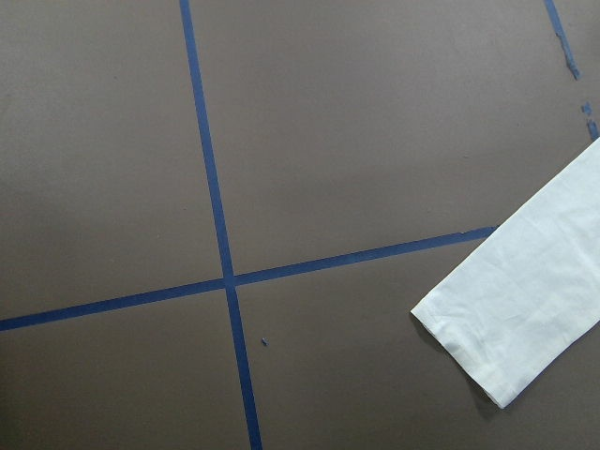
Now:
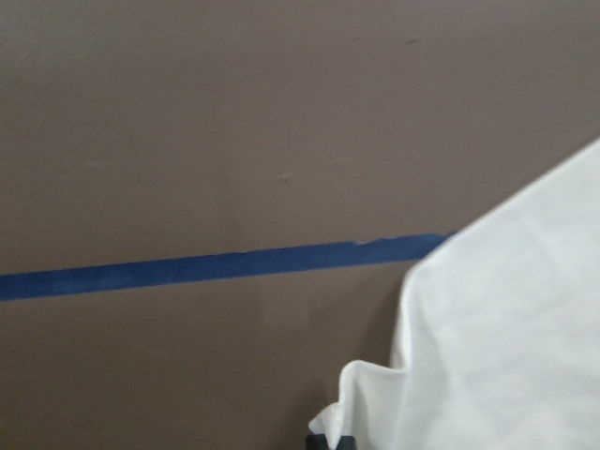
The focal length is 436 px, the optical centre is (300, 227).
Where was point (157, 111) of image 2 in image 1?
[378, 190]
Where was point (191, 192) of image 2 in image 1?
[394, 219]
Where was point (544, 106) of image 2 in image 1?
[523, 174]
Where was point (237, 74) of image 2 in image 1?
[406, 174]
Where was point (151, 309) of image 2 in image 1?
[385, 266]
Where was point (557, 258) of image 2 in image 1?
[541, 231]
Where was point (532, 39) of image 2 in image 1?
[513, 150]
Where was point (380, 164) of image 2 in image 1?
[464, 202]
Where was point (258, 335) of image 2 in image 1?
[428, 273]
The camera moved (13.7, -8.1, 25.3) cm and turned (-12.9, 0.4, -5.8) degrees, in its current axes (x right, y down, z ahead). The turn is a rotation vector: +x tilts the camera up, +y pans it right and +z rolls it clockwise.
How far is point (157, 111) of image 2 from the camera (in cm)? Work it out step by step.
Same point in image 1: (378, 190)
Lens distortion: small
With the camera's turn undone = (378, 190) rotated by (12.9, -0.4, 5.8) degrees = (387, 96)
Shift in x = 387 - 157 = 230 px
Pixels from centre = 387 - 300 = 87 px
Depth = (focal length · move right - pixels from centre · move ahead) / shift = (436 · 13.7 - 87 · 25.3) / 230 = (5973.2 - 2201.1) / 230 = 3772.1 / 230 = 16.4 cm
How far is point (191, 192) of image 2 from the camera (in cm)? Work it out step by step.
Same point in image 1: (394, 219)
Lens distortion: small
With the camera's turn undone = (394, 219) rotated by (12.9, -0.4, 5.8) degrees = (399, 129)
Shift in x = 399 - 191 = 208 px
Pixels from centre = 399 - 300 = 99 px
Depth = (focal length · move right - pixels from centre · move ahead) / shift = (436 · 13.7 - 99 · 25.3) / 208 = (5973.2 - 2504.7) / 208 = 3468.5 / 208 = 16.7 cm
